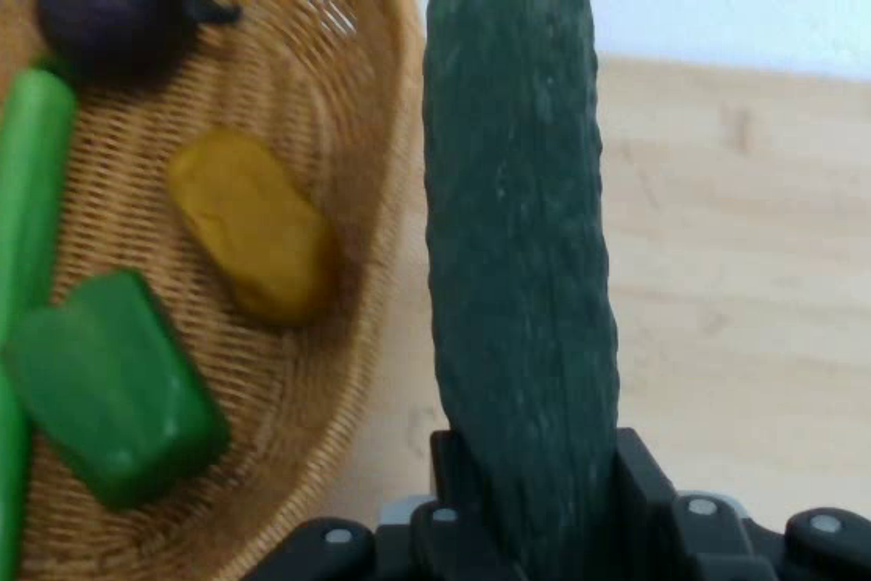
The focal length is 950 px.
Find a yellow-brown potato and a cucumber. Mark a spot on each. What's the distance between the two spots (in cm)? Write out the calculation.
Yellow-brown potato: at (259, 228), depth: about 36.7 cm
Cucumber: at (515, 285), depth: about 17.5 cm
Gap in the image plane: about 8.3 cm
Depth gap = 36.7 - 17.5 = 19.2 cm
Straight-line distance = sqrt(gap in the image plane^2 + depth gap^2) = sqrt(8.3^2 + 19.2^2) = 20.9 cm
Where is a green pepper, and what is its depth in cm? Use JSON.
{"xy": [118, 387], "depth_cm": 34.6}
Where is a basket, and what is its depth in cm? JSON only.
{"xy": [368, 314], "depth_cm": 33.6}
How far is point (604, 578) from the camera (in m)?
0.172
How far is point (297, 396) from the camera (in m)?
0.401
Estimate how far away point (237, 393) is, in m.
0.405
